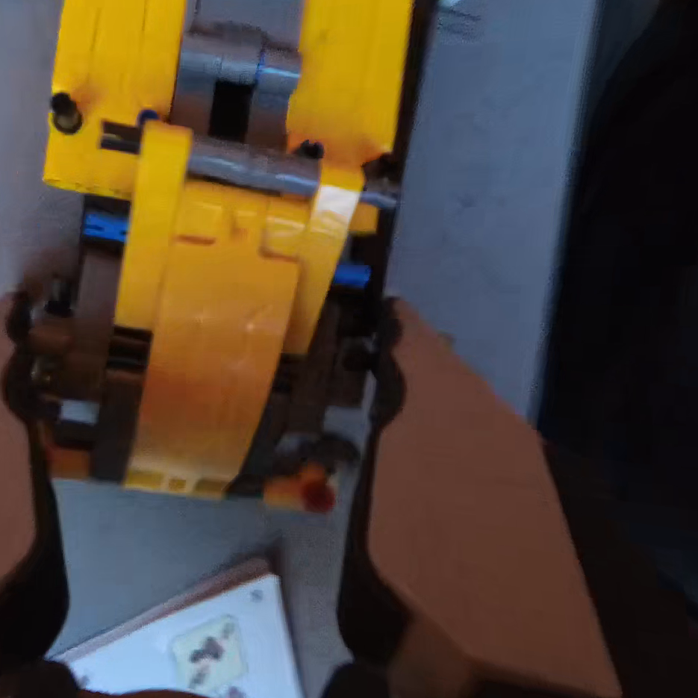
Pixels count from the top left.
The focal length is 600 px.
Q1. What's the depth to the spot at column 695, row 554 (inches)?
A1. It's 14.9 inches away.

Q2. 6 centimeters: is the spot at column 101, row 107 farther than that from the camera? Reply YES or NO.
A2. YES

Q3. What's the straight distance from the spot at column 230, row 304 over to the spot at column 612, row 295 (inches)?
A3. Best guess: 12.1 inches.

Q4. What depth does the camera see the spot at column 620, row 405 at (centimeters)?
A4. Around 37.0 centimeters.

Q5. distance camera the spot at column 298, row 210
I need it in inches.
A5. Its depth is about 4.3 inches.

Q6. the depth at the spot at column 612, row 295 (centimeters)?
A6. I'd say 37.2 centimeters.

